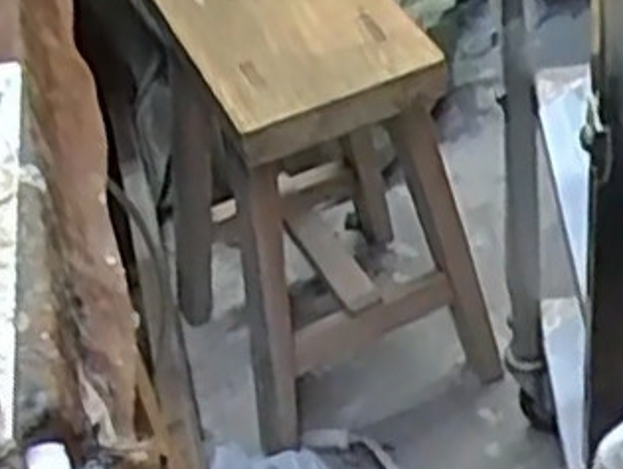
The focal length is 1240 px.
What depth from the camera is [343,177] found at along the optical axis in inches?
60.06

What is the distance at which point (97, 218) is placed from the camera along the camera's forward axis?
2.489 ft

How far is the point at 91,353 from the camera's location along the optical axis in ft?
2.06

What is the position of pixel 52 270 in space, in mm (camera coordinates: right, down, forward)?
(-123, 18, 599)

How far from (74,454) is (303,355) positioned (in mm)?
808

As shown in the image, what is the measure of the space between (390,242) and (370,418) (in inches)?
11.51

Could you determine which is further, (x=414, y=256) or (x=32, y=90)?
(x=414, y=256)

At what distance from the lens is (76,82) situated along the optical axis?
836 millimetres

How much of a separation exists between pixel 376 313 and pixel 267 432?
0.558ft

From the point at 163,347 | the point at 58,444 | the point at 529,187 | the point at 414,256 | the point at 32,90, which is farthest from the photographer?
the point at 414,256

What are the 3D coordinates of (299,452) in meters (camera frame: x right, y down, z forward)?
(-0.013, 0.230, 1.303)

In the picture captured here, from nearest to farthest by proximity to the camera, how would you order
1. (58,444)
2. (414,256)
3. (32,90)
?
(58,444) → (32,90) → (414,256)

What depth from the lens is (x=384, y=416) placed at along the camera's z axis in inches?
54.13

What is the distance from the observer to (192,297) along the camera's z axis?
4.921 ft

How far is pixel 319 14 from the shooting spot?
118.6 cm

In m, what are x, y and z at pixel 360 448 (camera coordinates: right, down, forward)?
(0.054, 0.232, 1.336)

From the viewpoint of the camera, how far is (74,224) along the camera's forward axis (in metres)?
0.70

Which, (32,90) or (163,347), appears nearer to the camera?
(32,90)

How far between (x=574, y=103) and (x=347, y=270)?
0.59m

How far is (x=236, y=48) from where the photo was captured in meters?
1.15

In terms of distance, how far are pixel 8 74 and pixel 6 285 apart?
0.605 feet

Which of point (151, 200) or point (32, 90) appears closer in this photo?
point (32, 90)

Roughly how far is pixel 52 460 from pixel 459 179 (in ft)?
3.77
